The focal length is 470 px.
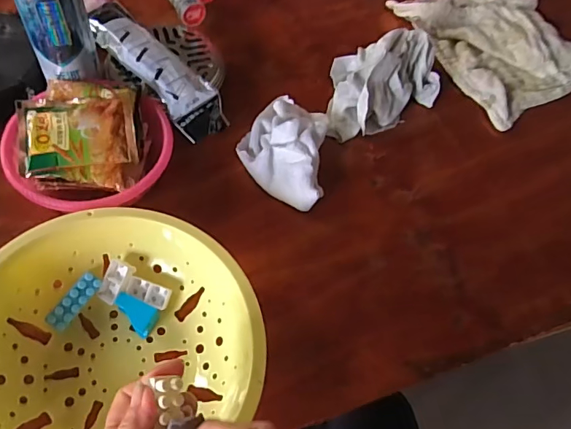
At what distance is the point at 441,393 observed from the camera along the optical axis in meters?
0.99

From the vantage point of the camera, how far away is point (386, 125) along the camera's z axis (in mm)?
586

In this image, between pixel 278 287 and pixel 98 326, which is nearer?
pixel 98 326

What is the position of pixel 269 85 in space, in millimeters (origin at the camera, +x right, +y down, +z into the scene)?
(-23, -166, 616)

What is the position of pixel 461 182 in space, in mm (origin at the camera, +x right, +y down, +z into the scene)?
(203, -36, 567)

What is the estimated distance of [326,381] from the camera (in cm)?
41.5

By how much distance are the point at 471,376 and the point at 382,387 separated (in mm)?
608

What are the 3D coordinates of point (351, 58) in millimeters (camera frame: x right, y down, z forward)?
(83, -203, 634)

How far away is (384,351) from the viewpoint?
0.44 metres

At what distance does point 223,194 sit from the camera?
0.51 meters

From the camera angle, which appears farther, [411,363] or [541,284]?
[541,284]

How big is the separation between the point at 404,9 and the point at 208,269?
0.49 metres

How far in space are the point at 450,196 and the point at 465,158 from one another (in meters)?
0.06

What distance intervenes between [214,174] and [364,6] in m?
0.38

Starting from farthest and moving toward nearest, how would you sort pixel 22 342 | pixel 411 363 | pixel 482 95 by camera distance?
pixel 482 95, pixel 411 363, pixel 22 342

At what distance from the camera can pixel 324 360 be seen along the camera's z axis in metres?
0.43

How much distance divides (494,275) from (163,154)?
1.197 feet

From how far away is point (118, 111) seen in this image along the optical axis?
47.5cm

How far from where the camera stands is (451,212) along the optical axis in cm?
54.3

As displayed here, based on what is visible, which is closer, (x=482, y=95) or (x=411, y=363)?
(x=411, y=363)

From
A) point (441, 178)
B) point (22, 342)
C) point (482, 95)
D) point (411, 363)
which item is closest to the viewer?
point (22, 342)

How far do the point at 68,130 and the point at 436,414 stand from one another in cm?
91.8

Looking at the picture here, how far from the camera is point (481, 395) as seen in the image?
937 millimetres
